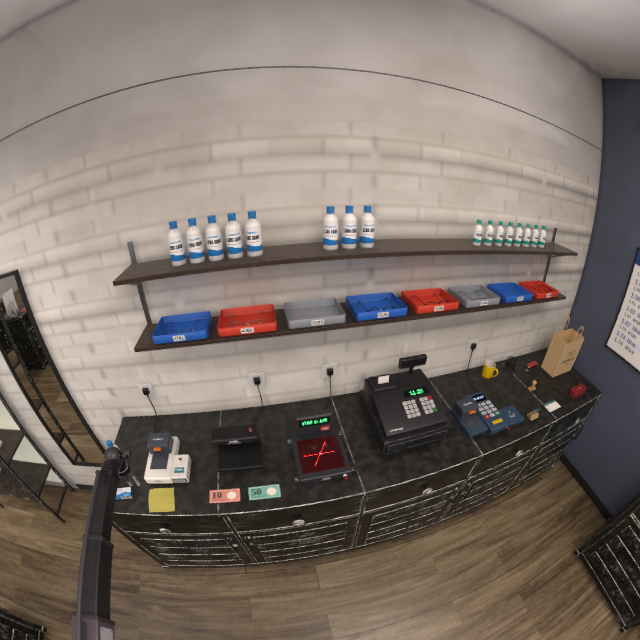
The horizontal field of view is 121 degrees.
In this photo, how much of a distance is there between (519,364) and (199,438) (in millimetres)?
2173

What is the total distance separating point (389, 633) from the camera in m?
1.062

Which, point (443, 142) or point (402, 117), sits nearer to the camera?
point (402, 117)

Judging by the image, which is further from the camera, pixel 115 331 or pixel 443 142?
pixel 115 331

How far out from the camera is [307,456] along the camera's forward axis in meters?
1.306

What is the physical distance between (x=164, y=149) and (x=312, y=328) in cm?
95.2

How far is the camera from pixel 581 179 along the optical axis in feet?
4.491

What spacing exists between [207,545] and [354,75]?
2.318 metres

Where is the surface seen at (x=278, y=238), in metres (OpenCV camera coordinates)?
(-0.174, -0.343, 1.240)

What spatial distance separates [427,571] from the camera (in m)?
1.413

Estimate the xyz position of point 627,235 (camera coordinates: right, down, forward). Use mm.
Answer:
(2140, -588, 1277)

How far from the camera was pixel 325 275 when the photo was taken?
136.5 cm

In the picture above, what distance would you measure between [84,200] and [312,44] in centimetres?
114.1

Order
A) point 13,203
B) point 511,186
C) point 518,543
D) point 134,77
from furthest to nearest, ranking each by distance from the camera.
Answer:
point 518,543 > point 511,186 > point 13,203 > point 134,77

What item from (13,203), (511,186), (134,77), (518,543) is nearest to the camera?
(134,77)

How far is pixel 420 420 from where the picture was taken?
1.352 meters

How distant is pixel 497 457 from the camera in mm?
1365

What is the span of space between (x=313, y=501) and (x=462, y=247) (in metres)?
1.290

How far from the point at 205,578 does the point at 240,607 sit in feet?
1.012

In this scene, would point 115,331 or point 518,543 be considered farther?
point 518,543

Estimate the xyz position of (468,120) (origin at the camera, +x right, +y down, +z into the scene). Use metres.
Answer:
(0.711, -0.956, 1.116)

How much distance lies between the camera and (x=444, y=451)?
1.329 metres

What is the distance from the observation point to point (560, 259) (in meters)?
1.640
